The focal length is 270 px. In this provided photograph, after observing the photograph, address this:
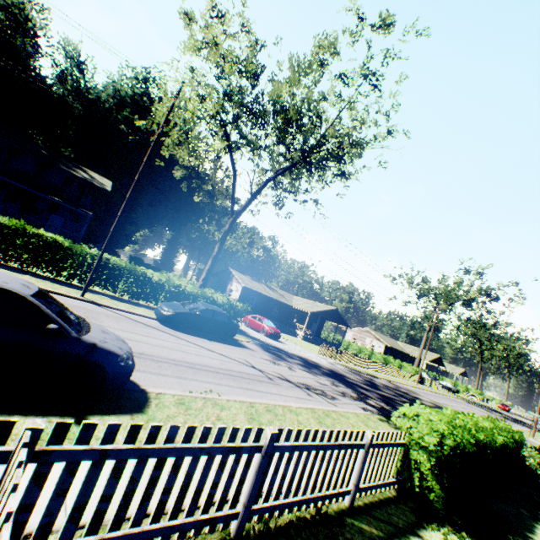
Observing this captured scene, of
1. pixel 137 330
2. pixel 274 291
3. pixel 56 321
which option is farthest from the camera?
pixel 274 291

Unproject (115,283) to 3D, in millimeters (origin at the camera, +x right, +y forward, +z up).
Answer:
(-9399, 16391, -845)

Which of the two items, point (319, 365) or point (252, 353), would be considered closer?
point (252, 353)

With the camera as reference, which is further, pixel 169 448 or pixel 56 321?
pixel 56 321

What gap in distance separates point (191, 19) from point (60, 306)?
18198mm

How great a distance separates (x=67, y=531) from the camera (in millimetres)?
2305

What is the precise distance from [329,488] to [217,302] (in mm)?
16942

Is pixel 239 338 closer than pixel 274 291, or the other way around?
pixel 239 338

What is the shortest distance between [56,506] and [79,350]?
2938 mm

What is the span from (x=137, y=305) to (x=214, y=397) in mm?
11492

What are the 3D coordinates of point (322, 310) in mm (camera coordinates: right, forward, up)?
(8325, 42625, -6327)

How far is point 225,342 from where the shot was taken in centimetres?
1561

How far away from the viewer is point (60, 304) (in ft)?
17.5

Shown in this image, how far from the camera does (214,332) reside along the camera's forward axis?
1570 cm

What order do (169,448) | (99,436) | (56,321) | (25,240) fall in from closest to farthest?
(169,448), (99,436), (56,321), (25,240)

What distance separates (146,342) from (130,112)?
51.9m

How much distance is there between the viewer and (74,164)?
3269 cm

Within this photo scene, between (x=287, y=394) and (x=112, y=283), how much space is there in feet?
40.8

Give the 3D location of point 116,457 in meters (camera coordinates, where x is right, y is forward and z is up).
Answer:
(-1.38, 2.43, -1.69)

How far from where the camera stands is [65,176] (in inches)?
1155

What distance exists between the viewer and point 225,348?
549 inches

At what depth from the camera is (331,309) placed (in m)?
43.8

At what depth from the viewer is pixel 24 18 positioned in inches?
1636
